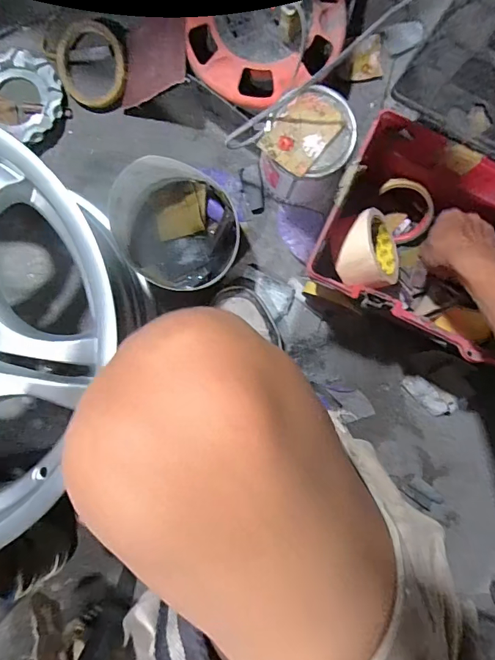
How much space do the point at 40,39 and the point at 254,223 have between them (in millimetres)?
391

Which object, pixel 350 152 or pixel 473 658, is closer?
pixel 473 658

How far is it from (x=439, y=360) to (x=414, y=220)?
8.32 inches

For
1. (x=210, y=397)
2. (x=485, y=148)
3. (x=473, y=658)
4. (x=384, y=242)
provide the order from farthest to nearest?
(x=384, y=242), (x=485, y=148), (x=473, y=658), (x=210, y=397)

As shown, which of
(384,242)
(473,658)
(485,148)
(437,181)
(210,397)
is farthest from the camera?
(384,242)

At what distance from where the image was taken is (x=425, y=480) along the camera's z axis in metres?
0.643

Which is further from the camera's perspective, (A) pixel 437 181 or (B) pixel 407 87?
(A) pixel 437 181

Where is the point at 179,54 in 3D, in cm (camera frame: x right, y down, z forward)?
(-8.4, -34.2, 52.2)

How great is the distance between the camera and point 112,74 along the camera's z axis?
1.907ft

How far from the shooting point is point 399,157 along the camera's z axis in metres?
0.515

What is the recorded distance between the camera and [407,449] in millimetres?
642

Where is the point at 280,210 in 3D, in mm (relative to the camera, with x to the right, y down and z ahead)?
(48, -172, 604)

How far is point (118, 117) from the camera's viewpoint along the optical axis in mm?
589

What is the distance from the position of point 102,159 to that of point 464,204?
19.37 inches

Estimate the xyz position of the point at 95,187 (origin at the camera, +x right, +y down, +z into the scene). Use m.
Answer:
(-0.221, -0.207, 0.608)

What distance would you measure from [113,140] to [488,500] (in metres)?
0.783

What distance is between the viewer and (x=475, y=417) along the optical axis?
638 mm

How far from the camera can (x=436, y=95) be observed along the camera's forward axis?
43.4 centimetres

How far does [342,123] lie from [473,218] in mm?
183

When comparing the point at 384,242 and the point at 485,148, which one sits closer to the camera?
the point at 485,148

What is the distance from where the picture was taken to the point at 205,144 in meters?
0.599

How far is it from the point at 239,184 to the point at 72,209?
26.1cm

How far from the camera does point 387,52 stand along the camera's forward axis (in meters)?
0.593
